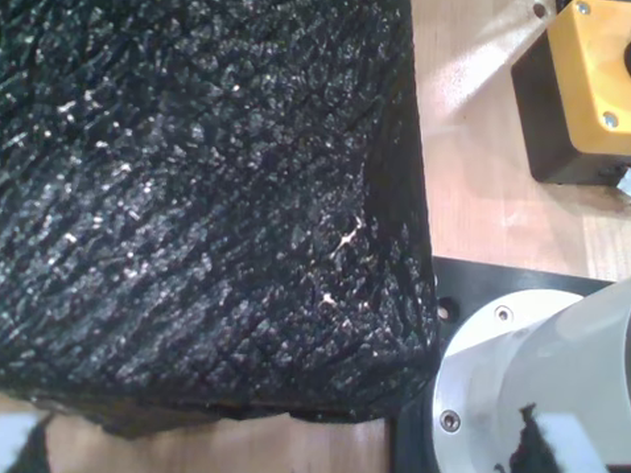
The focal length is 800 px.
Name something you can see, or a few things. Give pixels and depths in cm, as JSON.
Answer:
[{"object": "black mat", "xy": [143, 132], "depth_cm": 24.2}, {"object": "wooden table", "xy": [474, 156], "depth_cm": 39.6}]

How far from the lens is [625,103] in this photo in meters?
0.358

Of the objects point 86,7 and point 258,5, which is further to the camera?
point 258,5

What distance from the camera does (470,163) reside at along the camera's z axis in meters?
0.394

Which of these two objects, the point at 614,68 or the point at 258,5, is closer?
the point at 258,5

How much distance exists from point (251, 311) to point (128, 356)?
0.119 ft

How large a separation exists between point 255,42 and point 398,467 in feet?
0.575

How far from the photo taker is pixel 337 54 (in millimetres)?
285

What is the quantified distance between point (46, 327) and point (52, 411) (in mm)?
98

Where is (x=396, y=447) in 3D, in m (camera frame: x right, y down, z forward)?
(0.033, 0.085, 0.329)

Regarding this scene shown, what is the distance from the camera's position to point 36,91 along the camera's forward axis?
23.9 cm

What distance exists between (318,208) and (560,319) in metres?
0.113

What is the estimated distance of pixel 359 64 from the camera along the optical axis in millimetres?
289

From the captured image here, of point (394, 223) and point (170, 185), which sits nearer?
point (170, 185)

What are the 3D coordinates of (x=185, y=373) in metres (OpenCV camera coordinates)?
(-0.036, 0.038, 0.223)

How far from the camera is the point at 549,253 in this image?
15.32 inches

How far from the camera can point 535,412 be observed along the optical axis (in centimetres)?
28.4

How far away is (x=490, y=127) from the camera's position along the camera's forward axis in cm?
40.5
